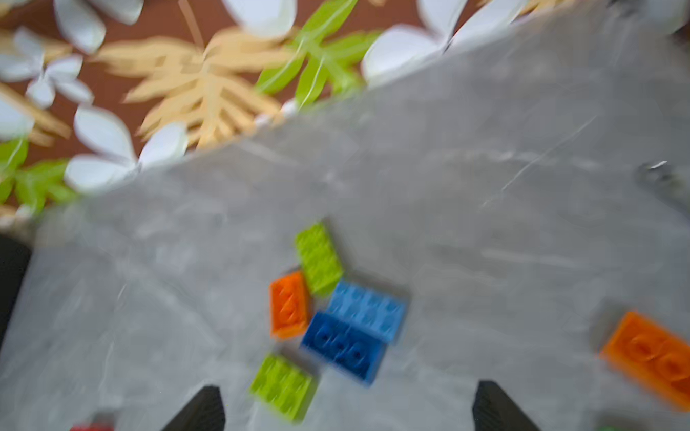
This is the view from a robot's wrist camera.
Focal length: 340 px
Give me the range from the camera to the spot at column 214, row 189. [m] 0.454 meters
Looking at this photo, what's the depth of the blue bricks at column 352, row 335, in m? 0.287 meters
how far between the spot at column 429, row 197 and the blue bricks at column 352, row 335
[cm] 15.0 centimeters
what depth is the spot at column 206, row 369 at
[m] 0.334 meters
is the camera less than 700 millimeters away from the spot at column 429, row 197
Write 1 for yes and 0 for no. 1
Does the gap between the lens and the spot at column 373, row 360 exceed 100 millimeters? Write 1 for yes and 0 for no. 1
